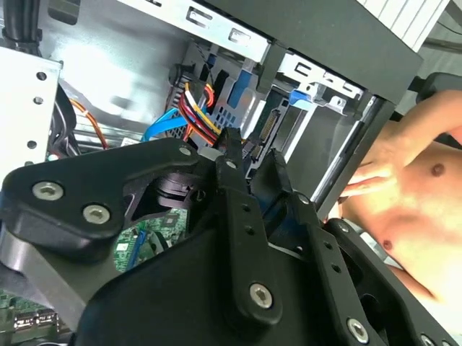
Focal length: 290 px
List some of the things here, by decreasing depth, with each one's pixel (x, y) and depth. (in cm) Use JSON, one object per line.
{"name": "black office chair", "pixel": [435, 83], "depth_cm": 66.0}
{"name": "blue flat cable", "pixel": [141, 239], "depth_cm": 36.1}
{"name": "green circuit board", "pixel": [22, 320], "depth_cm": 33.8}
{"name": "orange wire", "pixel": [94, 122], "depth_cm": 26.0}
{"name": "blue flat cable", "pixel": [162, 124], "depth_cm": 19.7}
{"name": "multicolored wire bundle", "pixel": [198, 122], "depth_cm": 16.1}
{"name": "black cable bundle", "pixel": [21, 32], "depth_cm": 11.8}

